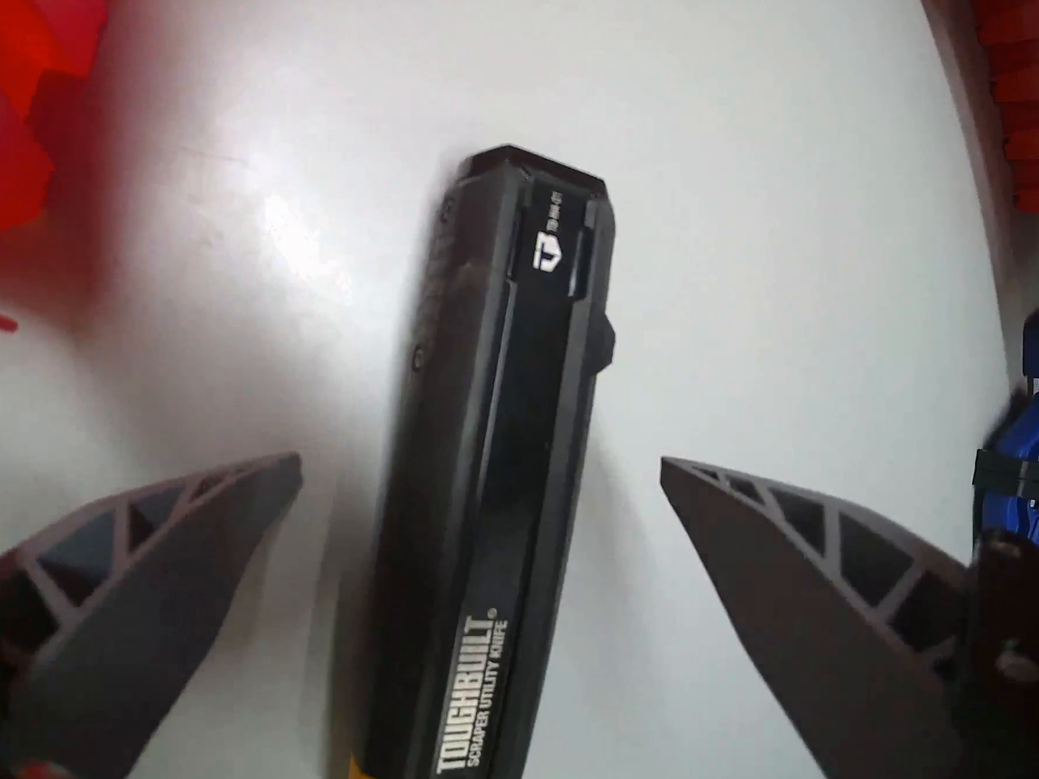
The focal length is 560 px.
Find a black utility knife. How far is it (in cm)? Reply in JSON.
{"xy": [497, 469], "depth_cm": 10.8}
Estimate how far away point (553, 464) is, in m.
0.11
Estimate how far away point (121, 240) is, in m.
0.10
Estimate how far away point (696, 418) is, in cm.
16.1
